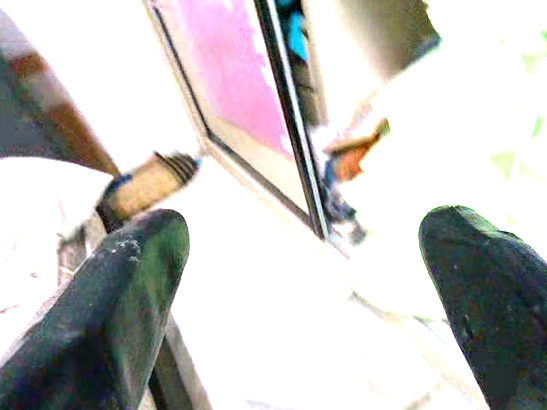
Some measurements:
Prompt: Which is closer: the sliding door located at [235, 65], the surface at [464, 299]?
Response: surface at [464, 299]

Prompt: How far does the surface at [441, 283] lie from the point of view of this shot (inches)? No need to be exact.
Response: 4

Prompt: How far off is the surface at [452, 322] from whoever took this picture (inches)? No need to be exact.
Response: 3

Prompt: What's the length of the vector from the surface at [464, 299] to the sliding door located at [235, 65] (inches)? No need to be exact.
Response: 35

